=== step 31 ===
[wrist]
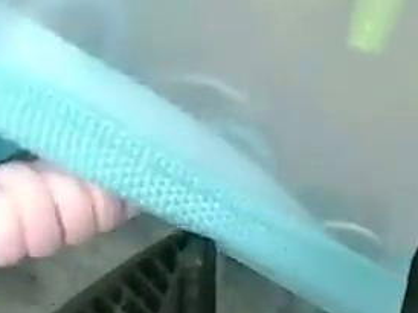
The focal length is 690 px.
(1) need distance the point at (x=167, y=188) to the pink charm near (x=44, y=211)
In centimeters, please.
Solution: 2.2 cm
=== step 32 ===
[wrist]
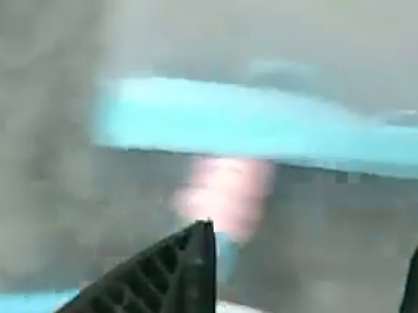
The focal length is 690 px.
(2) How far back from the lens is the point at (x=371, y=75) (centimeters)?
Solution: 20.0 cm
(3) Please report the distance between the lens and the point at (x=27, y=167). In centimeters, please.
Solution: 20.2 cm
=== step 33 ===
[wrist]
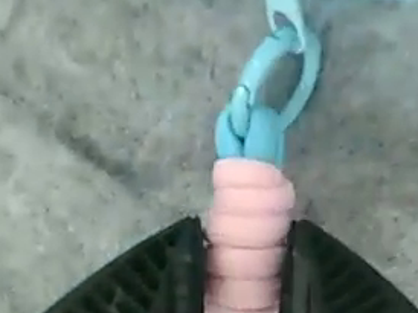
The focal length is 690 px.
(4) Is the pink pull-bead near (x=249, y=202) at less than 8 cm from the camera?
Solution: No
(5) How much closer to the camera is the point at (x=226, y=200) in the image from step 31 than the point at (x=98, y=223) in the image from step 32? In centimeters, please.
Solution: 7.5 cm
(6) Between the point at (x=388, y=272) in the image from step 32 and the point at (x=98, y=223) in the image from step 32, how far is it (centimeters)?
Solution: 8.6 cm
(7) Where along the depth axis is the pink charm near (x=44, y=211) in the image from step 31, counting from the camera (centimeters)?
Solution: 12.6 cm
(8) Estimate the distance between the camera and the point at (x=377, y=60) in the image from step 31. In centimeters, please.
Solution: 15.3 cm
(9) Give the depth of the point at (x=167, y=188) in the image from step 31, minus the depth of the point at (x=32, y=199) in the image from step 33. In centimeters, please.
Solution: -2.4 cm
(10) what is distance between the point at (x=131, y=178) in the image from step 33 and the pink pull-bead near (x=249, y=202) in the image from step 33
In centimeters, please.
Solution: 3.2 cm
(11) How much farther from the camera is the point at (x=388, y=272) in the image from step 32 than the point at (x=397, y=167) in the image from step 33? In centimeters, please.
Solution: 6.3 cm
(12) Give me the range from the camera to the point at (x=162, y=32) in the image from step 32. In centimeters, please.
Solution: 20.0 cm
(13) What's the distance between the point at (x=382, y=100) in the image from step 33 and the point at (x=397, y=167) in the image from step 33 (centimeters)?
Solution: 1.5 cm
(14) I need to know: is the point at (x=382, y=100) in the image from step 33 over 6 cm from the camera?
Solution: Yes
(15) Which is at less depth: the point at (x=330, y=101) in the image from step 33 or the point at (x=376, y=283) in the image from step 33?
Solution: The point at (x=376, y=283) in the image from step 33
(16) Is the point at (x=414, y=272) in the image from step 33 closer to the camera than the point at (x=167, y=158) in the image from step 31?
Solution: No
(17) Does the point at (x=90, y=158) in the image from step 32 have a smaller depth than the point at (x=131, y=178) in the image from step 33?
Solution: No
